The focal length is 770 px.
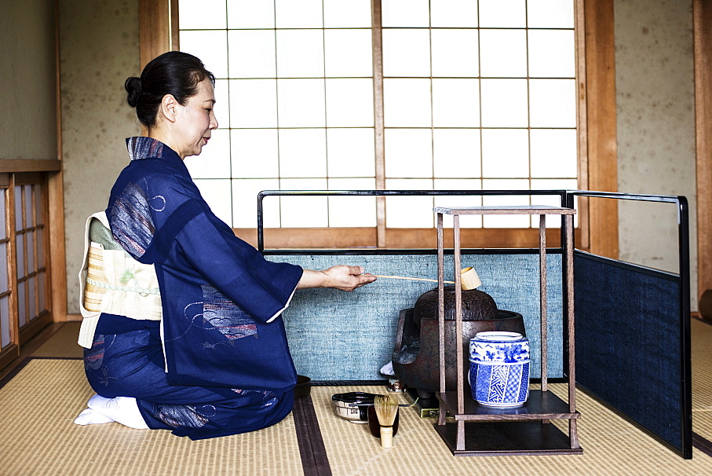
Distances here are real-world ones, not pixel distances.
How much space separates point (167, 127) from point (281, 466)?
3.97 feet

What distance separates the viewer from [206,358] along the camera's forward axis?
2.55 meters

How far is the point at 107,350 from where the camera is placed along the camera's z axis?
2.61m

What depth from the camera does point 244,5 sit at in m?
4.98

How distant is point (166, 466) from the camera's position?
2.29 meters

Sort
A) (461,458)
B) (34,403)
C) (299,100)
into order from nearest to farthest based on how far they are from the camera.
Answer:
(461,458), (34,403), (299,100)

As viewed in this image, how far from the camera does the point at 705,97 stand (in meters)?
4.99

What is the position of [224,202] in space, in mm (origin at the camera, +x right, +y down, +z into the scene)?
(-852, -231, 5008)

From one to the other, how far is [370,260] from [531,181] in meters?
2.25

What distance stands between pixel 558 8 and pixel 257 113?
2.10 metres

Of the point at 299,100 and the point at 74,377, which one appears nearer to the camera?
the point at 74,377

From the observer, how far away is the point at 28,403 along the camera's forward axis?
298 cm

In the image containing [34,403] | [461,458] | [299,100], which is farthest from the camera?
[299,100]

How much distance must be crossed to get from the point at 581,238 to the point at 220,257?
317 cm

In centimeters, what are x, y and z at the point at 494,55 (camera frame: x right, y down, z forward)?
(91, -120, 506)

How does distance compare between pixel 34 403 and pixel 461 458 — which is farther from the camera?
pixel 34 403

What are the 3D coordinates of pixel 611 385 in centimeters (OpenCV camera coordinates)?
(95, 54, 284)

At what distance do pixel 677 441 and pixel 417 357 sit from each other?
885 mm

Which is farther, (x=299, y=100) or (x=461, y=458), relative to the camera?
(x=299, y=100)

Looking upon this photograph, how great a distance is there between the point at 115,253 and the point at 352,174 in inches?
101

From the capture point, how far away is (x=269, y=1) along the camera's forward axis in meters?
4.98

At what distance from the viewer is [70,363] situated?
12.0 ft

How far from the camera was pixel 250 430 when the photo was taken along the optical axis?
2.62 metres
